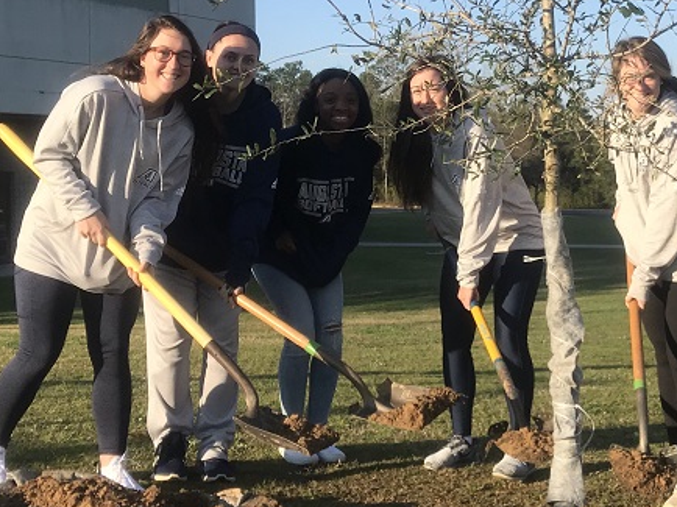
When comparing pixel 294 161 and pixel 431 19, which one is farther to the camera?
pixel 294 161

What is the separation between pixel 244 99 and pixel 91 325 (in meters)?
1.29

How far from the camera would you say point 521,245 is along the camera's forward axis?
606 centimetres

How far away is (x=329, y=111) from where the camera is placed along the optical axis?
583 cm

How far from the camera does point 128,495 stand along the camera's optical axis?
4.75m

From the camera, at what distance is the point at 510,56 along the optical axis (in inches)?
154

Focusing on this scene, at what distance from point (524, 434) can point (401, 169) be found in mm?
1543

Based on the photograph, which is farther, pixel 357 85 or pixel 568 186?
pixel 357 85

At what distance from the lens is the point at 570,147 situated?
4059 millimetres

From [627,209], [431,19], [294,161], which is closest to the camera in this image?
[431,19]

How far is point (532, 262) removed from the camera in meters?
5.96

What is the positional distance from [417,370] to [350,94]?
5753 millimetres

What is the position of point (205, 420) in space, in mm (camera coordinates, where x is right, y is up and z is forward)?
(-642, -810, 6169)

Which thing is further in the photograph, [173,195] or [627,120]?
[173,195]

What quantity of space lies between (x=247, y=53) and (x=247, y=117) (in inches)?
15.5

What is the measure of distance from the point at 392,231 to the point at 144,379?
122ft

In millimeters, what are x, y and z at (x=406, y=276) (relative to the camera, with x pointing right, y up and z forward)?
(1639, -554, 29365)

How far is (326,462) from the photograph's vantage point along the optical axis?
6.30 metres

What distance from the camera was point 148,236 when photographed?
17.7 ft

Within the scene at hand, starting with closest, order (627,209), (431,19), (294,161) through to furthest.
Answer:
1. (431,19)
2. (627,209)
3. (294,161)

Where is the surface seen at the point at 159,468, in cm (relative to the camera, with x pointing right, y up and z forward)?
(-83, -100, 597)

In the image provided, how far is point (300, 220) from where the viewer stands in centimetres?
629

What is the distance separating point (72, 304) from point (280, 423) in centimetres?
110
